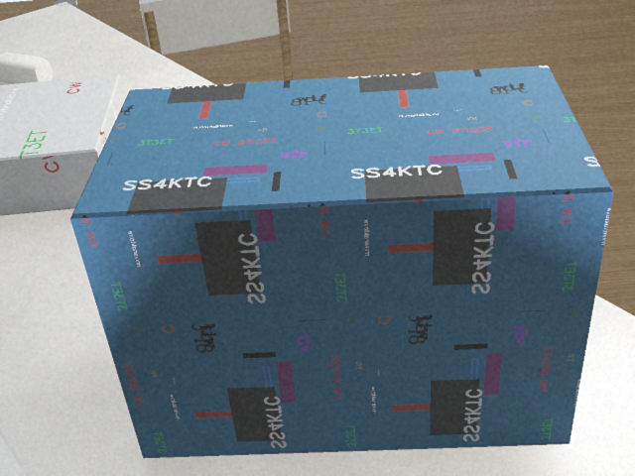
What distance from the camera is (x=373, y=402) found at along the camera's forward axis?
0.213 m

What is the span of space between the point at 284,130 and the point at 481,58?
376.9 centimetres

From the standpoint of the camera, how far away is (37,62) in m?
0.435

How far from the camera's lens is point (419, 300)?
0.192m

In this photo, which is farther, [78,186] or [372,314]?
[78,186]

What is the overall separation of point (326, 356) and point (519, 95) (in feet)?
0.276

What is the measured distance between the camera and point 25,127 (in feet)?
1.123

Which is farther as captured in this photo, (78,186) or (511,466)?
(78,186)

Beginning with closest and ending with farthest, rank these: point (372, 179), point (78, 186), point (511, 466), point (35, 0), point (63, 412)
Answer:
point (372, 179) < point (511, 466) < point (63, 412) < point (78, 186) < point (35, 0)

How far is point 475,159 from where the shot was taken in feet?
0.611

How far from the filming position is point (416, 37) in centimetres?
405.4

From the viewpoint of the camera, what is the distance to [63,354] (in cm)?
26.6

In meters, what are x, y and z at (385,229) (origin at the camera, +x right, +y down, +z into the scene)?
(0.015, -0.002, 0.180)

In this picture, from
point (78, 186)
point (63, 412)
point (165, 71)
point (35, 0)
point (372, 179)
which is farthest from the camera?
point (35, 0)

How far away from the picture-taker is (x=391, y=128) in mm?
201

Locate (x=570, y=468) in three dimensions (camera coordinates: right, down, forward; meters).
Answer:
(0.068, 0.062, 0.216)

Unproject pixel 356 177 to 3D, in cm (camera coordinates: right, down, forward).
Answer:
(0.9, -1.4, 18.4)

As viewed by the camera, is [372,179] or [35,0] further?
[35,0]

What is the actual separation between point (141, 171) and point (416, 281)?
0.231 feet

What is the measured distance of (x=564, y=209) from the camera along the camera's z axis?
0.577ft

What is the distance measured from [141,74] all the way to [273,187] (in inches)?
11.32

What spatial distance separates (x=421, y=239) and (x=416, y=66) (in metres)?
3.703

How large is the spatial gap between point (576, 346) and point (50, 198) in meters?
0.225
